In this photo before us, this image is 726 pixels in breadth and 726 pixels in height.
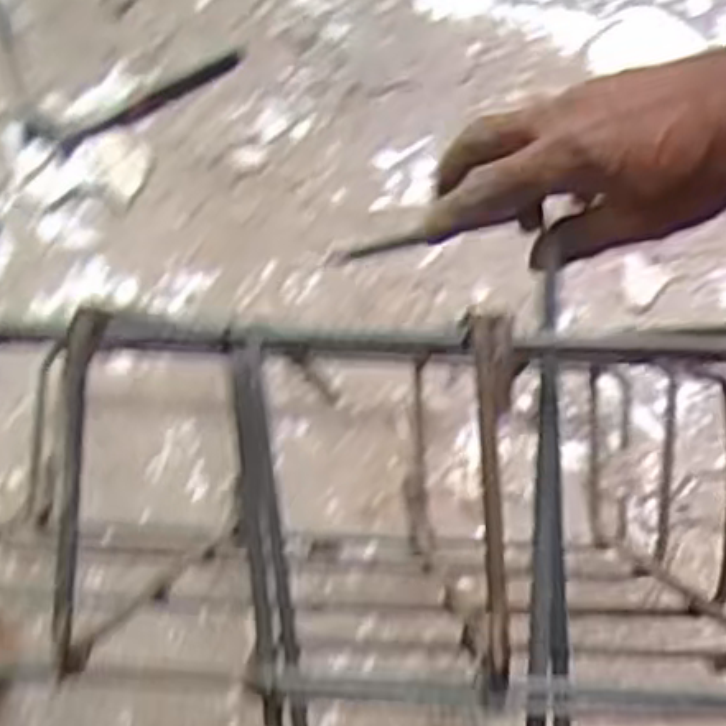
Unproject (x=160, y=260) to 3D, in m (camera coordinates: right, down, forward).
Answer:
(-0.183, -0.092, 0.998)

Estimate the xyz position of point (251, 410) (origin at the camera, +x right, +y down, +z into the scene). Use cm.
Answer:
(-4.8, 2.1, 47.5)

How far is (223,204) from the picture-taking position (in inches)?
40.25

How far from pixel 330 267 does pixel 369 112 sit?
0.556 feet

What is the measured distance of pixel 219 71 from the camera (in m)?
1.068

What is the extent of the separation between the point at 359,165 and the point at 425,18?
173 millimetres

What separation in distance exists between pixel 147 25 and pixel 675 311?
56.5 cm

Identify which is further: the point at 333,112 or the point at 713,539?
the point at 333,112

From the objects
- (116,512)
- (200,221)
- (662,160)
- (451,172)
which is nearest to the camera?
(662,160)

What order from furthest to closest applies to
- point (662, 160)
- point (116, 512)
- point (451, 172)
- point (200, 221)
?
1. point (200, 221)
2. point (116, 512)
3. point (451, 172)
4. point (662, 160)

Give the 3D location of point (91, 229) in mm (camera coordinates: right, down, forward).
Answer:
(-247, -121, 1002)

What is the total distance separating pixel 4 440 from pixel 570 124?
24.79 inches

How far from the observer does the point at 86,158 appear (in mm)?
1005

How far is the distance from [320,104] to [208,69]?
0.373 feet

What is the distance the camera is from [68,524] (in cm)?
43.2

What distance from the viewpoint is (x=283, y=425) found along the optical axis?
3.110ft

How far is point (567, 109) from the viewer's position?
457 mm

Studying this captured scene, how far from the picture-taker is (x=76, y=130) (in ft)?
3.397

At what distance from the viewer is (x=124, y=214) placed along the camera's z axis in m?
1.010

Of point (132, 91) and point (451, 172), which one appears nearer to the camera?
point (451, 172)

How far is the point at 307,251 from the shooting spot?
3.256ft

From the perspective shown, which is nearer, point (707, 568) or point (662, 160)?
point (662, 160)

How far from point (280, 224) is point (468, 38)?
271mm
